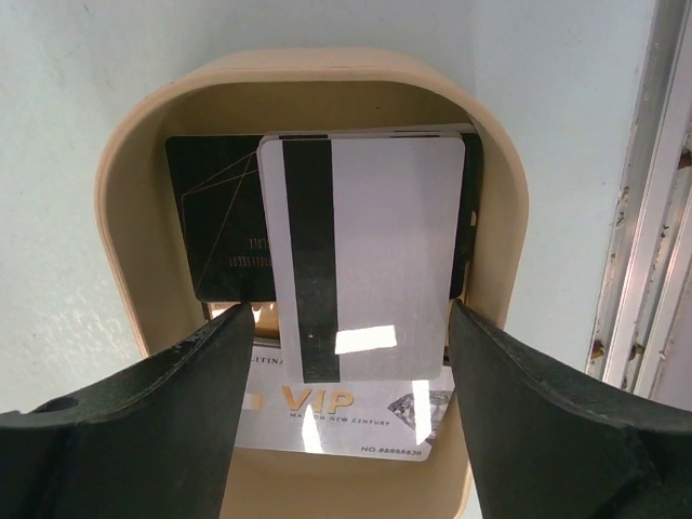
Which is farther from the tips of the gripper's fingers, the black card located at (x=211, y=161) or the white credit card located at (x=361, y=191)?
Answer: black card
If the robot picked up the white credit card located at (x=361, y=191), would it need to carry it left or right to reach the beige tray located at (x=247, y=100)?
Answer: left
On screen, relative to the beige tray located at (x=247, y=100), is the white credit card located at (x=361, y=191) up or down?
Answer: down
